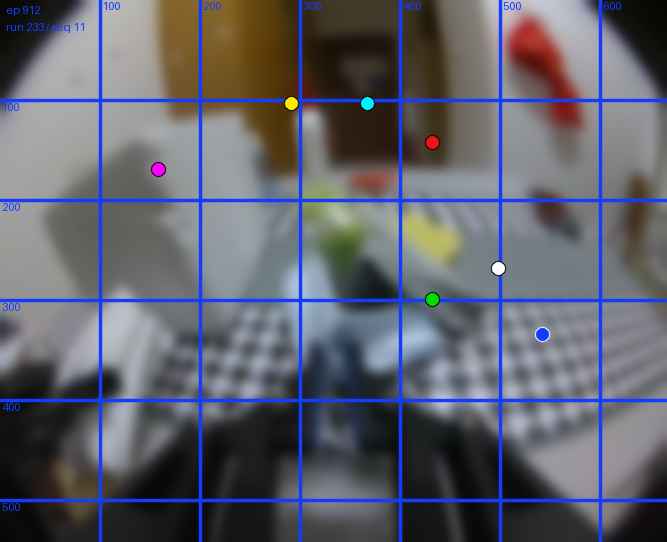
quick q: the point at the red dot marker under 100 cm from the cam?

nope

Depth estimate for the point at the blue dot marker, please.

about 15.0 cm

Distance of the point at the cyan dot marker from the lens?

about 299.8 cm

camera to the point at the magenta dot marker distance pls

about 11.0 cm

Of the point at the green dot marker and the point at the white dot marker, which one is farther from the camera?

the point at the white dot marker

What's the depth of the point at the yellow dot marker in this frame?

about 169.5 cm

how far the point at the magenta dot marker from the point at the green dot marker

about 18.3 cm

